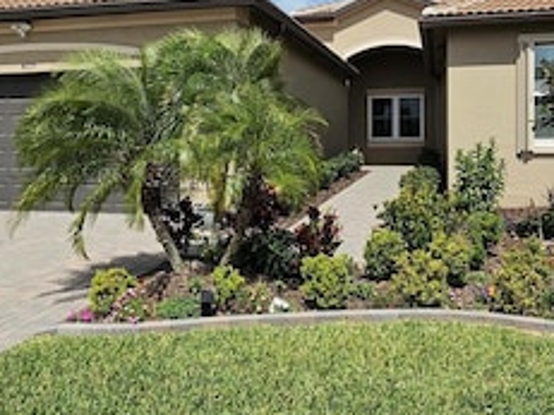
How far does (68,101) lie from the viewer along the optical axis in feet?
23.1

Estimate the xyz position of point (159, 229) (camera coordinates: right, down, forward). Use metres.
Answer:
(-1.33, 0.23, 7.76)

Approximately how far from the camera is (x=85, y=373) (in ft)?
17.1

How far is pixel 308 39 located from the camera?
55.2ft

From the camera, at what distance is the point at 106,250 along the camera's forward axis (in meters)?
10.3

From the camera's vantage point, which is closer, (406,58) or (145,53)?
(145,53)

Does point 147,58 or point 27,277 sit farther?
point 27,277

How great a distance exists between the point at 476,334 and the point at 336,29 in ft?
74.6

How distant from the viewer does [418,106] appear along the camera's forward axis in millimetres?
26825

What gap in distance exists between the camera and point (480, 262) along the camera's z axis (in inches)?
326

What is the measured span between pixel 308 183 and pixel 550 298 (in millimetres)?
2670

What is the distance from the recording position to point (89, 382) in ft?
16.4

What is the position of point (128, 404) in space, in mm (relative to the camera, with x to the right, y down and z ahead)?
(-983, 1287, 4608)

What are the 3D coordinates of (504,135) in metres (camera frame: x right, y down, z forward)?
(4.23, -1.36, 12.59)

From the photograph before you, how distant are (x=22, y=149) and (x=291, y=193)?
294cm

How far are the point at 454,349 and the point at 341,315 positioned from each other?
1228 millimetres

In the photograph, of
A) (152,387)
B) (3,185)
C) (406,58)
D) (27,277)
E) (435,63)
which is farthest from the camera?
(406,58)

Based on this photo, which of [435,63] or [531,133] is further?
[435,63]

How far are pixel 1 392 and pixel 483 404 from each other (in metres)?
3.30

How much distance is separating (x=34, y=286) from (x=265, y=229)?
287cm

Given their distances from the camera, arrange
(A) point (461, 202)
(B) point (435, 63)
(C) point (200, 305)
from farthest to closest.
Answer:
(B) point (435, 63) > (A) point (461, 202) > (C) point (200, 305)

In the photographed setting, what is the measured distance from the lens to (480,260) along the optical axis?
27.2 feet

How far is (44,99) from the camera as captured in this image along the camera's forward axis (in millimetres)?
7174
